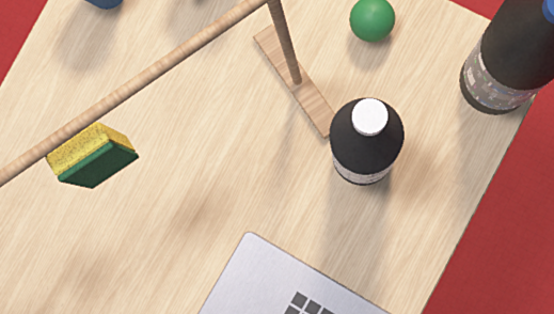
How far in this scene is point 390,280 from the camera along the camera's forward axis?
0.947 metres

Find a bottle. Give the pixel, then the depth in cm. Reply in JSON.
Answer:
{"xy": [365, 140], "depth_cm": 71.5}

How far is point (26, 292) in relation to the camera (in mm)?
987

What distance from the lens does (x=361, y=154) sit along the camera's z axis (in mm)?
751

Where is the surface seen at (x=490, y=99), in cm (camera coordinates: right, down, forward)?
(24.3, -6.5, 88.5)

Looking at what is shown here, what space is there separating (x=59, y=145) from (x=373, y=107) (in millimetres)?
267

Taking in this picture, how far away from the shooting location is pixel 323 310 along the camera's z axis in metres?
0.938

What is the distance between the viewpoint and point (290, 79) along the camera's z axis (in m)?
0.974

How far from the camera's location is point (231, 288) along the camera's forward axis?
952 millimetres

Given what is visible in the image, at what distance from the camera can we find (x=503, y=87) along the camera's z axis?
2.667ft

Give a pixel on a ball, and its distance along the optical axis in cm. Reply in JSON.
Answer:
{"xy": [372, 18], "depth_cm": 92.9}

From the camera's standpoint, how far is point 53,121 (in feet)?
3.310

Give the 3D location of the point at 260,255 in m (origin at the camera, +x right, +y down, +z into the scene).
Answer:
(-0.020, 0.122, 0.953)
